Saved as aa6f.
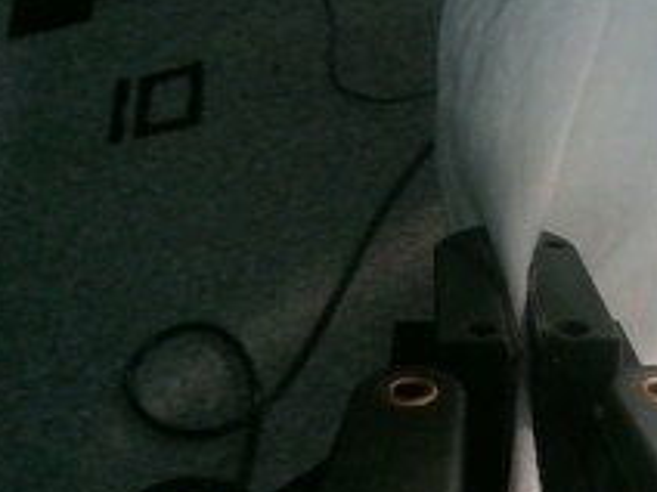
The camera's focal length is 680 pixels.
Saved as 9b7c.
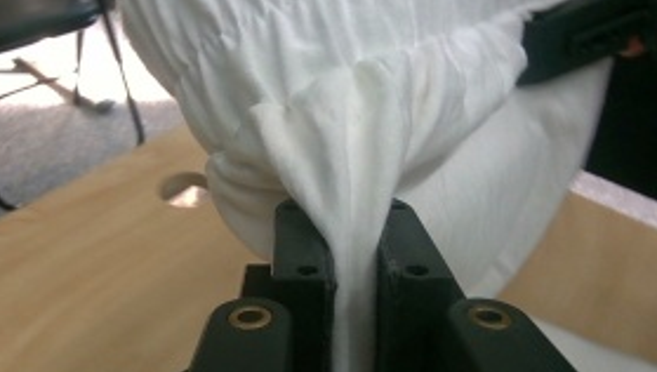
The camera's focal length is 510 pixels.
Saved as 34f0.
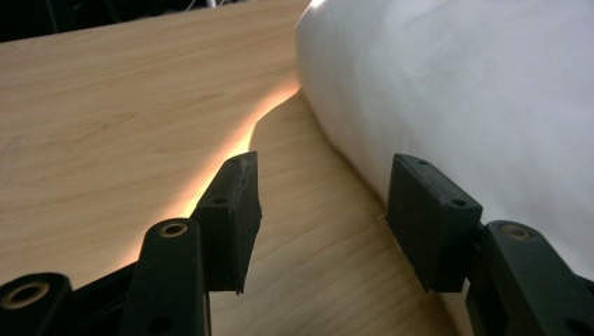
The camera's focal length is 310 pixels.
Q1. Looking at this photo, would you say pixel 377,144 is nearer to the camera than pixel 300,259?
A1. No

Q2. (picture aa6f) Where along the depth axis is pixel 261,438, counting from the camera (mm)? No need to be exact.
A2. 786 mm

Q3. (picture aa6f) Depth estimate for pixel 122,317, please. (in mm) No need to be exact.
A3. 926 mm

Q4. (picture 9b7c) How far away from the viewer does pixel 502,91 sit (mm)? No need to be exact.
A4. 168 mm

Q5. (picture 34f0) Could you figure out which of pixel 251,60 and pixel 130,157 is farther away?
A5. Pixel 251,60

